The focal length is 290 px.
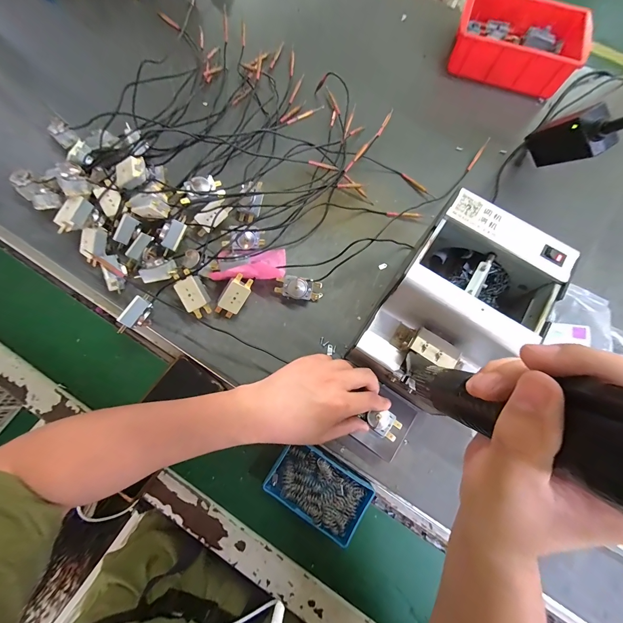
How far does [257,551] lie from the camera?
1.128ft

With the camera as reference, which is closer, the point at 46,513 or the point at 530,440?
the point at 530,440

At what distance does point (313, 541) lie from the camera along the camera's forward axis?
35.3cm

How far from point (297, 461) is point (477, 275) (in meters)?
0.292

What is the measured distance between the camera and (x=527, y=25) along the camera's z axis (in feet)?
1.685

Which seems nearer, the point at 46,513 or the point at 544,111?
the point at 46,513

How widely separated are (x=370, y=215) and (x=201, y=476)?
0.422 metres

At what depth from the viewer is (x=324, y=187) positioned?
1.339 feet

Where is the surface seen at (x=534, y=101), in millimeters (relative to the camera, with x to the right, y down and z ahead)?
(386, -364, 510)

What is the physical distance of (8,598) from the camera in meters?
0.204

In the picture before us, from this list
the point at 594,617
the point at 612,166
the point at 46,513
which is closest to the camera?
the point at 46,513

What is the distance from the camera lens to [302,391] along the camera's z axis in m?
0.283

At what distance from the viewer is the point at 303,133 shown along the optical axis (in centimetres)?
49.8

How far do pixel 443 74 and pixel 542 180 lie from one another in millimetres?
267

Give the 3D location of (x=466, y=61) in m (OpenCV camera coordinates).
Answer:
(0.258, -0.417, 0.491)

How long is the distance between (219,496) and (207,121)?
20.85 inches

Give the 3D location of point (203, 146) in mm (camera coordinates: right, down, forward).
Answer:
(-165, -251, 447)

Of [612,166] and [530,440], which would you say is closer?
[530,440]

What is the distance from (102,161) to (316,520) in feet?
1.755

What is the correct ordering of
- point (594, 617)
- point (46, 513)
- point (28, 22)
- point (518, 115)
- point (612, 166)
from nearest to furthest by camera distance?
point (46, 513) → point (594, 617) → point (612, 166) → point (518, 115) → point (28, 22)

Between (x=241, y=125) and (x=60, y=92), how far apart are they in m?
0.495

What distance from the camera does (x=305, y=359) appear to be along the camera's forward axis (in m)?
0.315

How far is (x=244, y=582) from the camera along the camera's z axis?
0.345m
